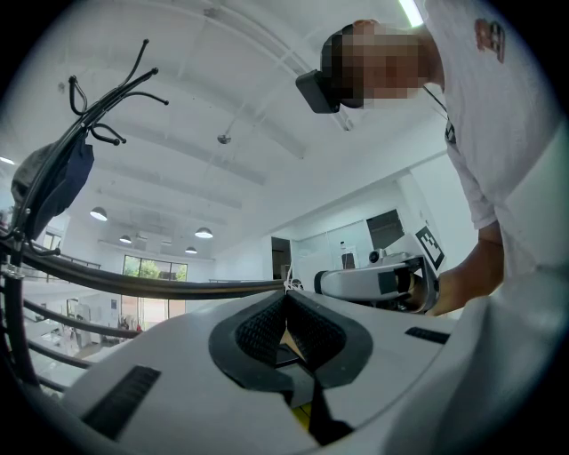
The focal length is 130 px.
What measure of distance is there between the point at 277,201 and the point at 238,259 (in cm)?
284.4

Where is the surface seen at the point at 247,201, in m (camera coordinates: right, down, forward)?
(-1.375, -0.952, 4.696)

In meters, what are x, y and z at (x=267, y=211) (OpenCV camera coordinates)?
(-0.534, -0.477, 3.822)

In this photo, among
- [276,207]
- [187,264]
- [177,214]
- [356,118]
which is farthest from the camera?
[187,264]

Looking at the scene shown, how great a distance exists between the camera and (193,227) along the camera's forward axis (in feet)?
17.200

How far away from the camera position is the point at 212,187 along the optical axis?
389.3 centimetres

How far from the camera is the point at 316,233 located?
4.807 metres

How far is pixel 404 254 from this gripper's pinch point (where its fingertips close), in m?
0.146

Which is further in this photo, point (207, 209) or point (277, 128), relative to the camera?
point (207, 209)

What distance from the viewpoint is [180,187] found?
11.411 feet

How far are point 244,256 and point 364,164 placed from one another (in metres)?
4.469

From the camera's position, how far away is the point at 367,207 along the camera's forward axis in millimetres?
3714

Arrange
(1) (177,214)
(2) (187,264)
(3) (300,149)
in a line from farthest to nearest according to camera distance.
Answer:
(2) (187,264) → (1) (177,214) → (3) (300,149)

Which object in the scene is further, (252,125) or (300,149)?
(300,149)

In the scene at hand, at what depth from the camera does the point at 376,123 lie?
1.903 m

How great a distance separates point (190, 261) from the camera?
5.328 metres

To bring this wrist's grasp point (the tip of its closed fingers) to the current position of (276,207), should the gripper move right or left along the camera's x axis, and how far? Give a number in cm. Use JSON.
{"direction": "left", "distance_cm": 26.8}

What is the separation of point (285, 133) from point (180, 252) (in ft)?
20.624

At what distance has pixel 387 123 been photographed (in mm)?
1757

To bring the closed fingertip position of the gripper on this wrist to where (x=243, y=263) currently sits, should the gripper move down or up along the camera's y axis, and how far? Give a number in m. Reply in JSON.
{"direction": "down", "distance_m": 1.251}

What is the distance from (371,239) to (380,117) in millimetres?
3133

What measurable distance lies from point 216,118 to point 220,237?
4.755 meters

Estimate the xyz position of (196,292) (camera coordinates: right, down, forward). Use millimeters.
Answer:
(-360, 263, 450)

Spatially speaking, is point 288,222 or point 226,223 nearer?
point 288,222

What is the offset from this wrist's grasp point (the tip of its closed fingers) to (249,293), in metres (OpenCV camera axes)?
(-0.192, 0.282, 0.517)

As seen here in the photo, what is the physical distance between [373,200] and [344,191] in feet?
6.812

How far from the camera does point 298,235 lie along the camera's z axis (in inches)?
206.53
